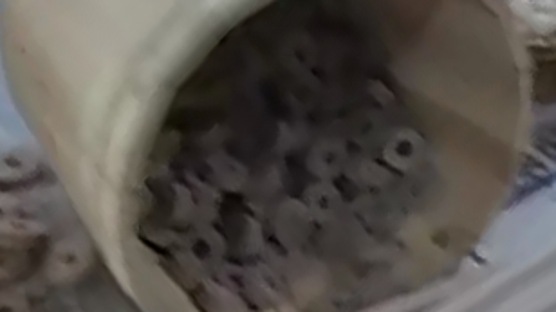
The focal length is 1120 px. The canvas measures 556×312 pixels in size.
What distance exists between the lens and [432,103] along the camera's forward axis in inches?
25.47

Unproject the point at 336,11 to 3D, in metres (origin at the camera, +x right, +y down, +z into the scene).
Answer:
(0.036, -0.089, 0.692)

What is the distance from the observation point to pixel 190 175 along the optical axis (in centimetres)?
63.7

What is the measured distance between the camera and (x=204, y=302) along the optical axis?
1.943 feet

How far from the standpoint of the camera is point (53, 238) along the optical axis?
0.682 metres

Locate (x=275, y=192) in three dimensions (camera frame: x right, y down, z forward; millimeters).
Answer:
(-1, 20, 641)

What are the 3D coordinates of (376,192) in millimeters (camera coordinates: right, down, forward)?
(57, 21, 651)

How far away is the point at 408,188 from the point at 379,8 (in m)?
0.113

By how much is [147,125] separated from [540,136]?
341 mm

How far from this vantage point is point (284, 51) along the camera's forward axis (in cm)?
66.8

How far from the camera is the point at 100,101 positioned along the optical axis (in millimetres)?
508

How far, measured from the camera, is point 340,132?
0.666m

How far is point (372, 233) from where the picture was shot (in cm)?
64.3

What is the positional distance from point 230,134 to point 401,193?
0.108 m

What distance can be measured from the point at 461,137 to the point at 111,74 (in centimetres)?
21.5

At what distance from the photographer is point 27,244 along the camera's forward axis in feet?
2.239
